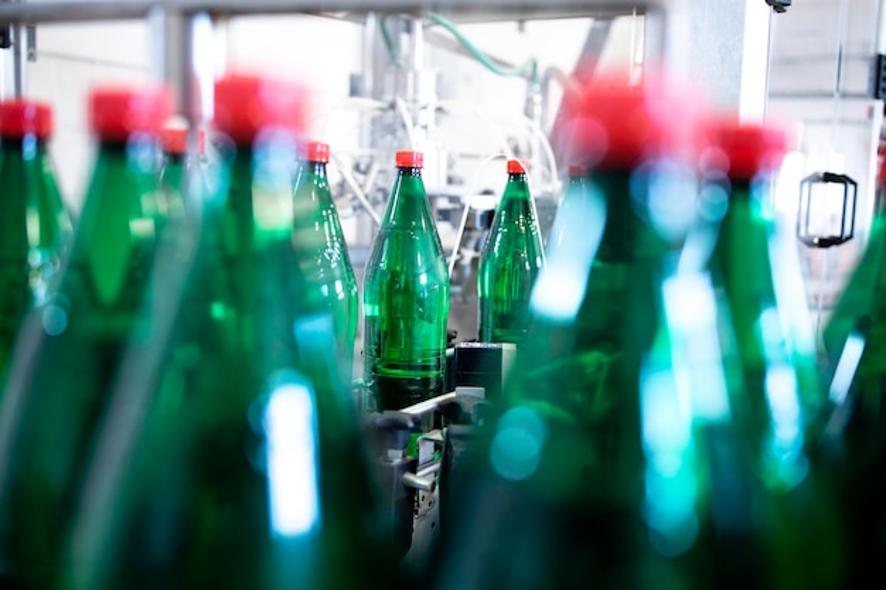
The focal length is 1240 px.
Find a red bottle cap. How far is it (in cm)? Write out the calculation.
Position in the image: (629, 120)
Opposite edges: (558, 123), (701, 119)
Apparent size = sqrt((701 - 558)^2 + (123 - 119)^2) = 143 px
True size ≈ 3.2 cm
Depth = focal length * true size / apparent size = 1240 * 3.2 / 143 = 27.7 cm
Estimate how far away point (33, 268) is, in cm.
34.3
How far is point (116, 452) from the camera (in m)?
0.289
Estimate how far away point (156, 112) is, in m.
0.288
